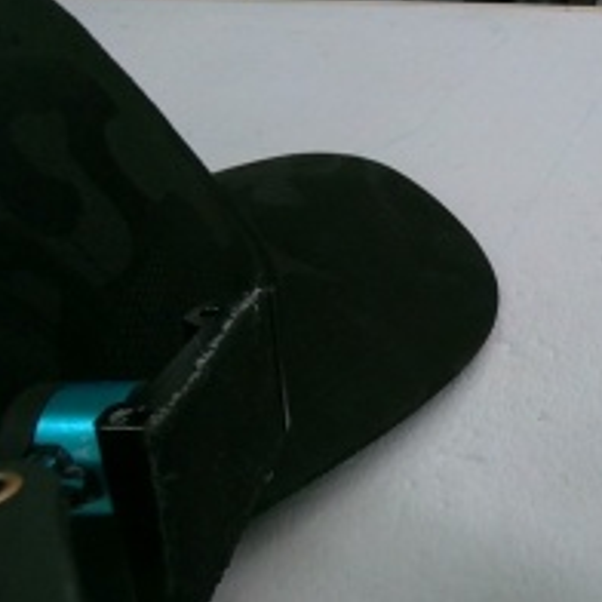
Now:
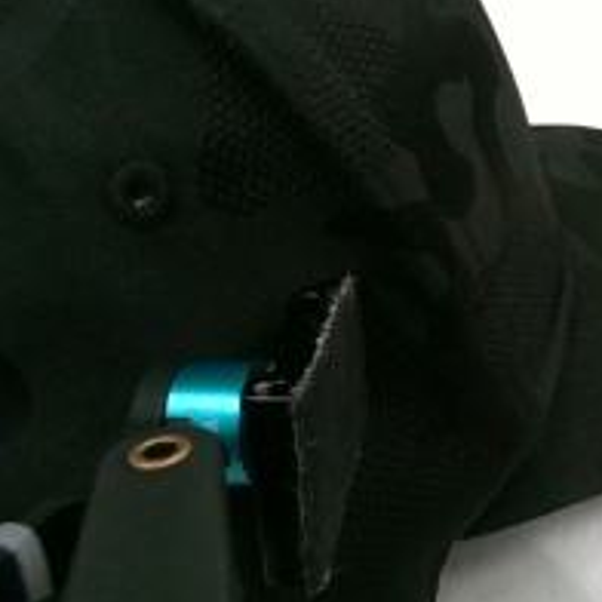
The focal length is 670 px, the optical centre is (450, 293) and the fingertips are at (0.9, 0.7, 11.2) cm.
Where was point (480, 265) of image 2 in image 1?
[104, 277]
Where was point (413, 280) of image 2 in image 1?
[22, 302]
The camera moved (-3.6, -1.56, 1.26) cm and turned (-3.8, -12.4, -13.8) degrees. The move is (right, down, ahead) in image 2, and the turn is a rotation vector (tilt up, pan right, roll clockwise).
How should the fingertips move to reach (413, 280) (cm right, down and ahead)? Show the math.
In image 1: (22, 302)
Lens distortion: small
With the camera's turn undone = (22, 302) rotated by (3.8, 12.4, 13.8) degrees = (215, 183)
Disparity in x = 215 - 413 = -198 px
Pixels from centre = 215 - 450 = -235 px
Depth = (focal length * move right - pixels from centre * move ahead) / disparity = (670 * (-3.6) - (-235) * 1.26) / (-198) = (-2412 - (-296.1)) / (-198) = -2115.9 / (-198) = 10.7 cm
Right of the camera = (x - centre x) * depth / focal length = (413 - 450) * 10.7 / 670 = -0.6 cm
Down from the camera = (y - centre y) * depth / focal length = (280 - 293) * 10.7 / 670 = -0.2 cm
Offset = (right, down, depth) - fingertips = (-0.6, -0.2, 10.7) - (0.9, 0.7, 11.2) = (-1.5, -0.9, -0.5) cm
Would closing now pinch that exact spot? yes
